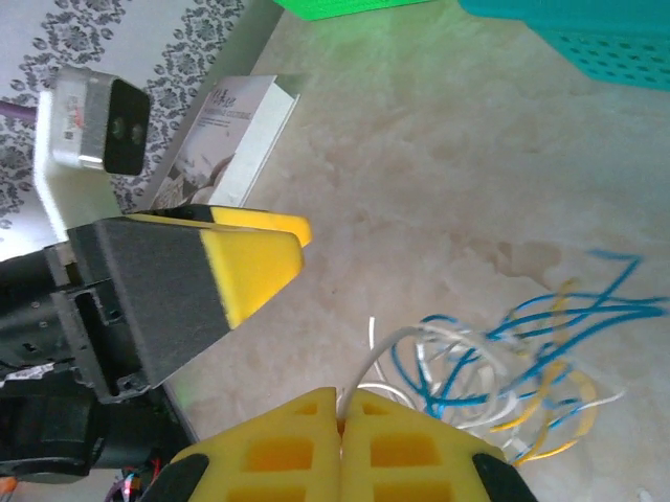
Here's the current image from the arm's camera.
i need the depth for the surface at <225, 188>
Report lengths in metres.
The distance from the camera to the surface at <225, 188> is 0.475 metres.
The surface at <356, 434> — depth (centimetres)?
From the lens, the surface at <356, 434> is about 7.0 centimetres away.
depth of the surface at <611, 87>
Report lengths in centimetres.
The camera sees the surface at <611, 87> at a depth of 25.1 centimetres.
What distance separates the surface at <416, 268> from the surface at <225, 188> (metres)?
Straight-line distance, the surface at <416, 268> to the surface at <225, 188>: 0.268 metres.
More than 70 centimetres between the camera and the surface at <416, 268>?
No
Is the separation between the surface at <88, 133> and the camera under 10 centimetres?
No
